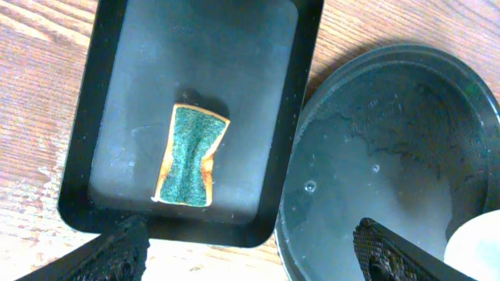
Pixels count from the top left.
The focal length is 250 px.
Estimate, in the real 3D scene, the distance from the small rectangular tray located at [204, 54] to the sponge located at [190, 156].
10.6 centimeters
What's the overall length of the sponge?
9.3 centimeters
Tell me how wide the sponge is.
4.7 centimeters
